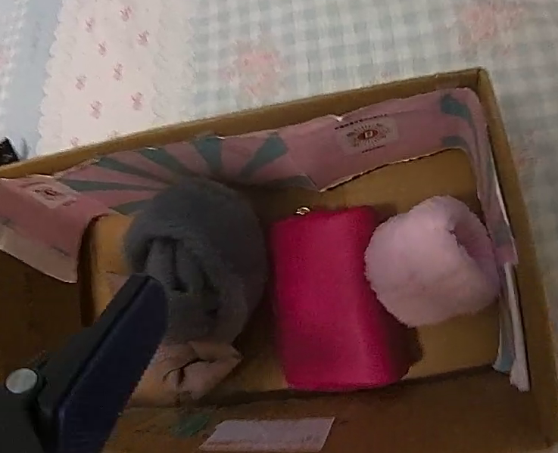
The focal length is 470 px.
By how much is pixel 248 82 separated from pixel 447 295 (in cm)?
20.2

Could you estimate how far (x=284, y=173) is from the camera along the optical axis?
0.259 meters

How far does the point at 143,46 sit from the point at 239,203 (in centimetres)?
20.0

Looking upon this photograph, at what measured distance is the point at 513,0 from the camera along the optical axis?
26.2cm

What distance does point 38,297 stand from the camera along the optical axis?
0.290 m

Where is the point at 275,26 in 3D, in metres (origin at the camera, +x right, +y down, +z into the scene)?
(-0.006, -0.144, 0.318)

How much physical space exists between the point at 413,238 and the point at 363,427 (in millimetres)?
95

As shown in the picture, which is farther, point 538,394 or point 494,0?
point 494,0

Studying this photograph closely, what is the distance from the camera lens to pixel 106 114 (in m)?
0.358

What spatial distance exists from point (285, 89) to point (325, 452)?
22.7cm

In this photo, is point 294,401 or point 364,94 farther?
point 294,401

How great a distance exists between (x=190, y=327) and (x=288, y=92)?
166 millimetres

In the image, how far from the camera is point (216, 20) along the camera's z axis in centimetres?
33.6

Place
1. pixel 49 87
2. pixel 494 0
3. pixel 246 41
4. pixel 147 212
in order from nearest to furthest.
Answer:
1. pixel 147 212
2. pixel 494 0
3. pixel 246 41
4. pixel 49 87

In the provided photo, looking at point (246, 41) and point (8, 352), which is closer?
point (8, 352)

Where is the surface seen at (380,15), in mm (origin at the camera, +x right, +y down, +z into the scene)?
(68, -145, 293)

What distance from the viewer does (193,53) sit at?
1.110 feet

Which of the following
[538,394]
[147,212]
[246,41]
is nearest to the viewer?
[538,394]

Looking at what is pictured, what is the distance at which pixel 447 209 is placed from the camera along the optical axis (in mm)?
204

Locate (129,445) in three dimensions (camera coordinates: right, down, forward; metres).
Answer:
(-0.085, 0.122, 0.228)

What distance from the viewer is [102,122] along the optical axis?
358mm

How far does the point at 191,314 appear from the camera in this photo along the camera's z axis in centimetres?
23.7

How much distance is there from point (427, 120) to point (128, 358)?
0.176m
